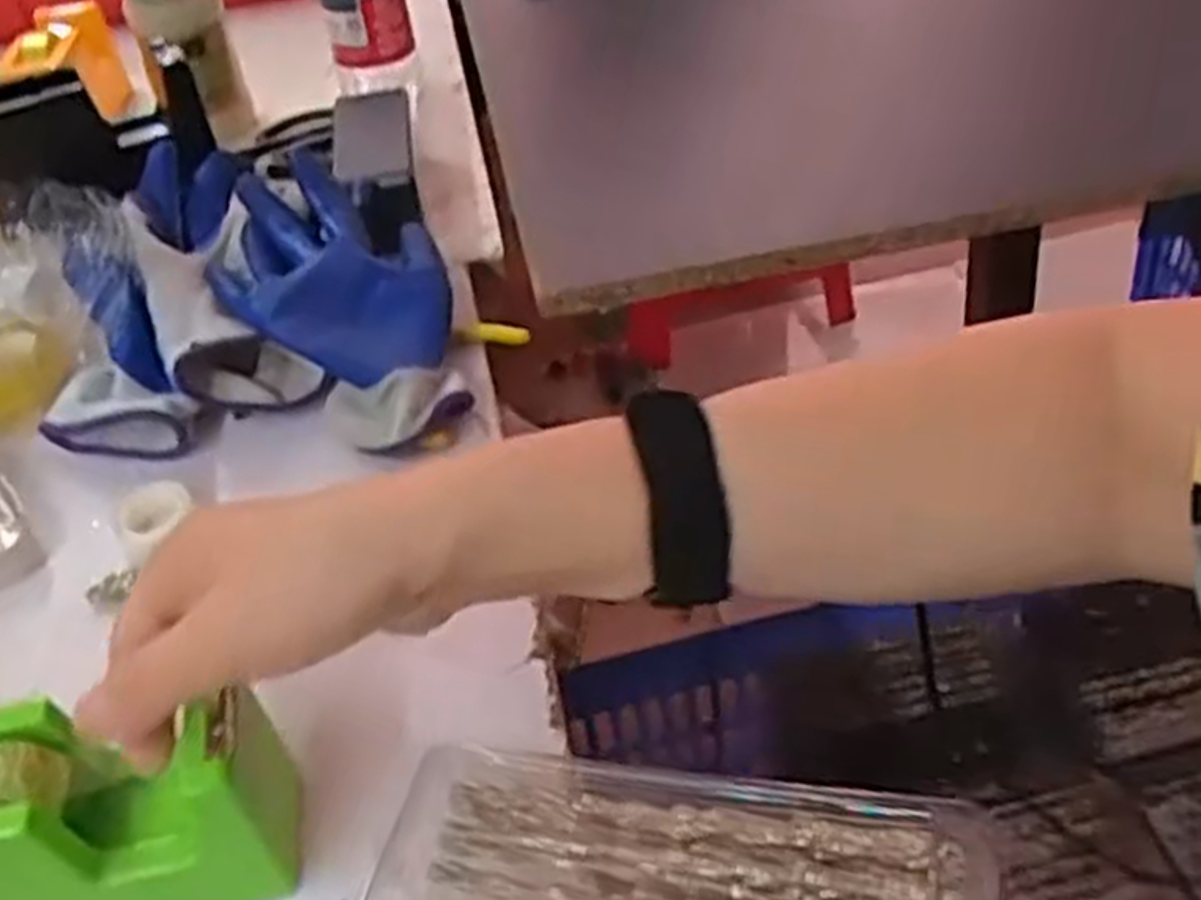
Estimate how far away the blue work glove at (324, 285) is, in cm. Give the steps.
Opposite edges: (236, 174), (463, 416)
Actual size ≈ 17.1 cm
Size in pixels = √((463 - 236)² + (416 - 174)²) = 332 px
Focal length ≈ 1180 px
Distance = focal length × actual size / size in pixels = 1180 × 17.1 / 332 = 60.8 cm
